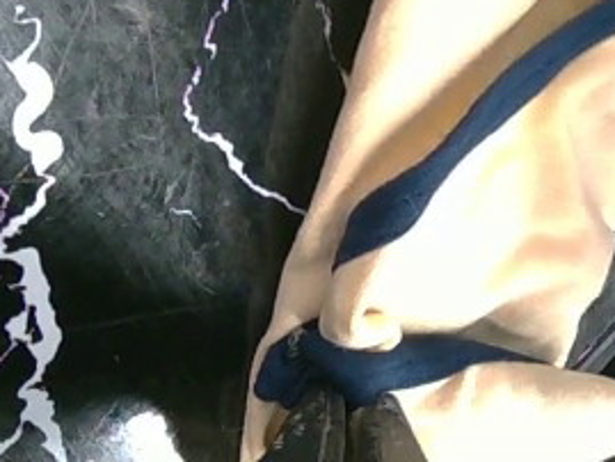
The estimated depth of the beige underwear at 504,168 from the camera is 5.6 inches.
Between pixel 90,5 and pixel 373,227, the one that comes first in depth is pixel 90,5.
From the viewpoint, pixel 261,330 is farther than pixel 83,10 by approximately 1.6 inches.
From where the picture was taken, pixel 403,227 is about 5.1 inches away.
